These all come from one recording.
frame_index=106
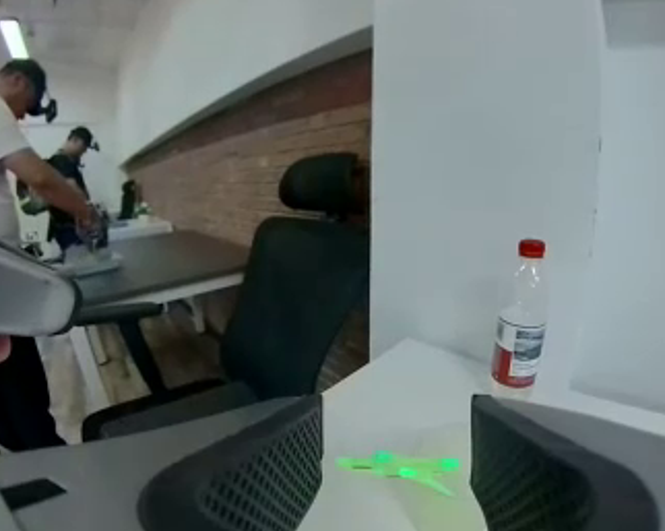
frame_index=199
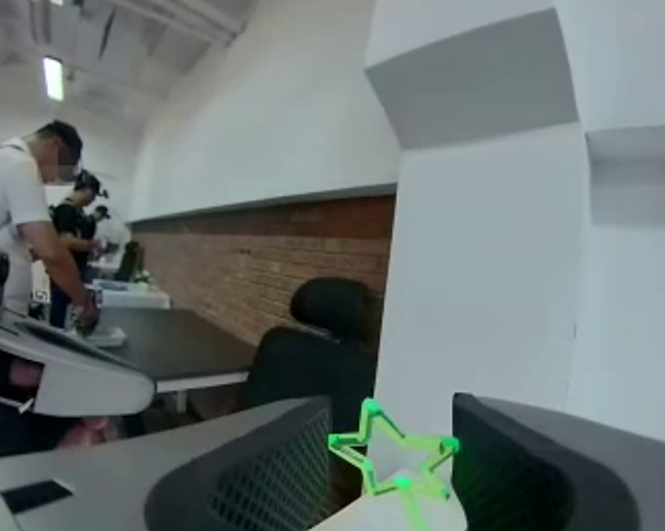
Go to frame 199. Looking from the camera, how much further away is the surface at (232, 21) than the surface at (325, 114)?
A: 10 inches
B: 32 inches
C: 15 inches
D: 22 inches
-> B
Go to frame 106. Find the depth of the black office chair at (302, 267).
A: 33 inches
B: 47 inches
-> A
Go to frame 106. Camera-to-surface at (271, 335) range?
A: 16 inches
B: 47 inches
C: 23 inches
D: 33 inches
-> D
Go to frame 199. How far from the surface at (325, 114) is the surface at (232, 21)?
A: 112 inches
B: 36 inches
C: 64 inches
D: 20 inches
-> C
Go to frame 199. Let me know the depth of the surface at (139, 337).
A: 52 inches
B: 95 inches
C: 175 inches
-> A
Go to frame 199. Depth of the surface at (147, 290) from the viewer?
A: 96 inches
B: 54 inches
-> A
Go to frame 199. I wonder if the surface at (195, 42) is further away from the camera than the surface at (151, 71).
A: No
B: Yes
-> A
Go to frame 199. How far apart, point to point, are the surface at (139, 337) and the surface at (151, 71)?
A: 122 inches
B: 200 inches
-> A
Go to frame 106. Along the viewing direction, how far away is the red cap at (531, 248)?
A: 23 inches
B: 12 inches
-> B
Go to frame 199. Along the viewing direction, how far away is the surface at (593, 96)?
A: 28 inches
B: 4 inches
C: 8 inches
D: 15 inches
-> D
